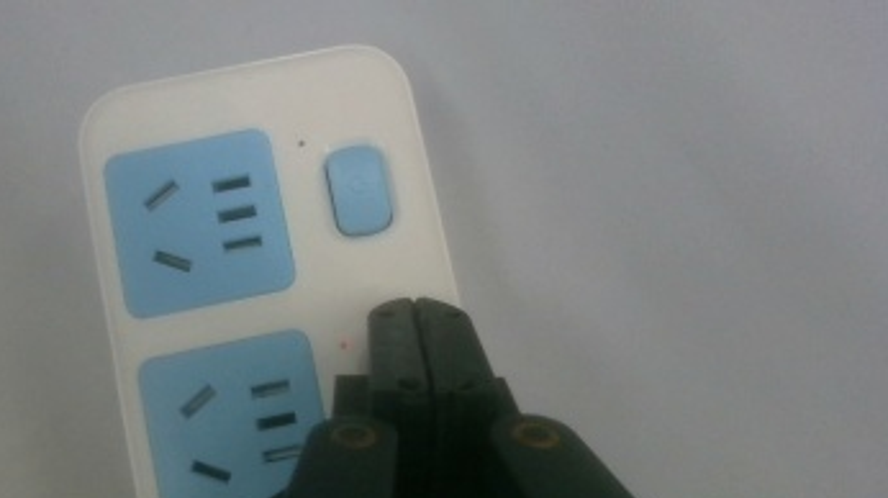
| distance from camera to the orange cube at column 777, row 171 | orange cube not visible |
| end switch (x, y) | column 360, row 191 |
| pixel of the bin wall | not found |
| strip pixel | column 206, row 127 |
